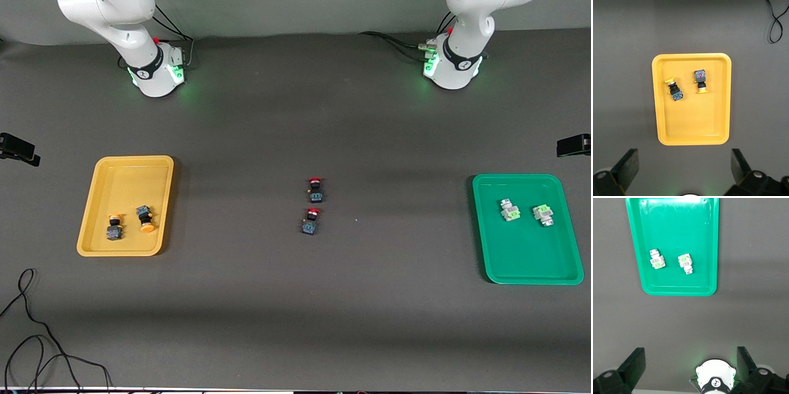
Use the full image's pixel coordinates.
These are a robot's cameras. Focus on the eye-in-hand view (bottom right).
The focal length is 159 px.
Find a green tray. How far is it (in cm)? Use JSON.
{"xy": [676, 289], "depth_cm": 57.1}
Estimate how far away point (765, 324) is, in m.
0.62
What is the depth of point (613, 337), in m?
0.72
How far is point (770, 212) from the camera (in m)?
0.45
